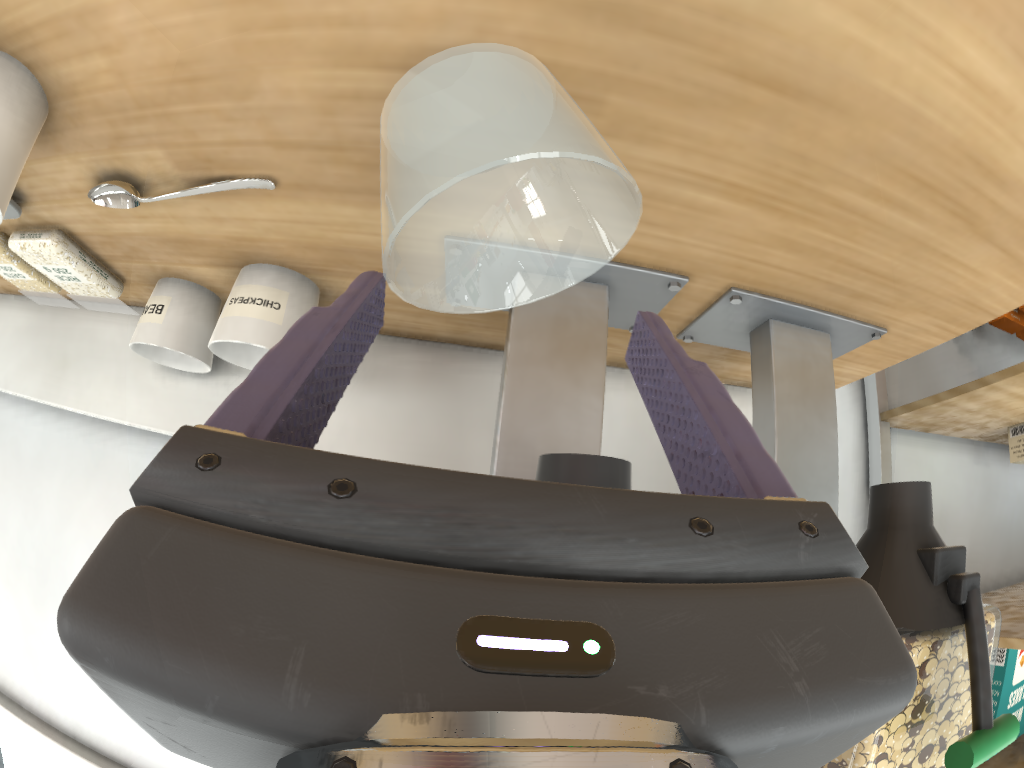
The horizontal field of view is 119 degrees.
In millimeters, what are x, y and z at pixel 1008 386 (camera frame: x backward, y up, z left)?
(-421, -3, -670)

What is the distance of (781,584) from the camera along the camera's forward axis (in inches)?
2.58

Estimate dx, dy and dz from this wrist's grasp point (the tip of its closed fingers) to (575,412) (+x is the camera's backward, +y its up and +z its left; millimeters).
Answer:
(-163, -50, -49)

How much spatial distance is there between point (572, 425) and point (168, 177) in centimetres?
37.3

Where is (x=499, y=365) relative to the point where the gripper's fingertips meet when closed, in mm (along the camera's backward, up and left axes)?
(-392, -6, 14)

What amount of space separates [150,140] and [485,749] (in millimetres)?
388

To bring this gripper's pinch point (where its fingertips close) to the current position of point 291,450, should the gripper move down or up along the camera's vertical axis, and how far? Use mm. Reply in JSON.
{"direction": "down", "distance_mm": 40}

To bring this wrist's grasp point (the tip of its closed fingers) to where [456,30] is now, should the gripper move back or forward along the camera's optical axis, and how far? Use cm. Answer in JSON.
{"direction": "back", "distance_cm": 2.1}

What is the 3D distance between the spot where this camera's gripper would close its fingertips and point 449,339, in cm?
39.1

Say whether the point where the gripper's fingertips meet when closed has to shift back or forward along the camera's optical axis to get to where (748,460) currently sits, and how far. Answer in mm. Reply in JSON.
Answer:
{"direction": "back", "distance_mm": 92}

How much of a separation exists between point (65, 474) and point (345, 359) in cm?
73.8

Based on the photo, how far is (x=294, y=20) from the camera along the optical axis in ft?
0.57

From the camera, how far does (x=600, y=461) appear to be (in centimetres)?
22.5

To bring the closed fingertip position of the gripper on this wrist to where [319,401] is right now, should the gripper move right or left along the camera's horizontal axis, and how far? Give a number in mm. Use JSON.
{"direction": "left", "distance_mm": 52}

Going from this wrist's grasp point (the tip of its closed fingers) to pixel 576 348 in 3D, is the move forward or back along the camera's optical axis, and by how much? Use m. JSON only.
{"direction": "forward", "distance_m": 0.177}

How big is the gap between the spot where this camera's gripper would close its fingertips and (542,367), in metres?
0.17

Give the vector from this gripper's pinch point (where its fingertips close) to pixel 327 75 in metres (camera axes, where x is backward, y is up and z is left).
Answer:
(-0.007, 0.135, 0.097)

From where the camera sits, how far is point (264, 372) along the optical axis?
0.377ft

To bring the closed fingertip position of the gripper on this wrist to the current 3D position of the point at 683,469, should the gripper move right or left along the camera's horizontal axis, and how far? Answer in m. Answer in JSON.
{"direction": "right", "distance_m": 0.052}

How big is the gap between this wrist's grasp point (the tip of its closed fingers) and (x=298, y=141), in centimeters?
19.2
